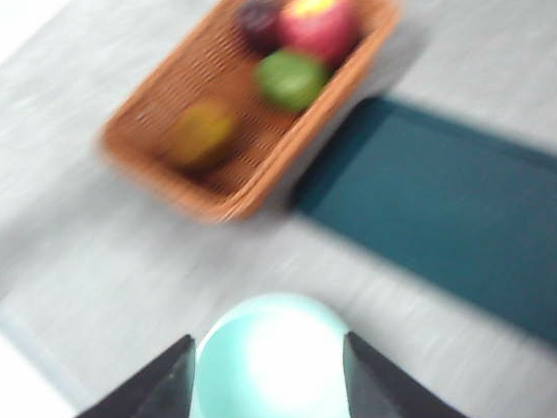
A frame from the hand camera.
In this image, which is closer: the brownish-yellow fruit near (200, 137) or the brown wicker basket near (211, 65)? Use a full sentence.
When the brownish-yellow fruit near (200, 137) and the brown wicker basket near (211, 65) are compared by distance to the camera, the closer is the brownish-yellow fruit.

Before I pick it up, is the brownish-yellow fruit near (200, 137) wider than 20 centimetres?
no

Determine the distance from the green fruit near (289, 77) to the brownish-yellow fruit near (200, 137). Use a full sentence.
The vector from the green fruit near (289, 77) to the brownish-yellow fruit near (200, 137) has a length of 10.1 centimetres.

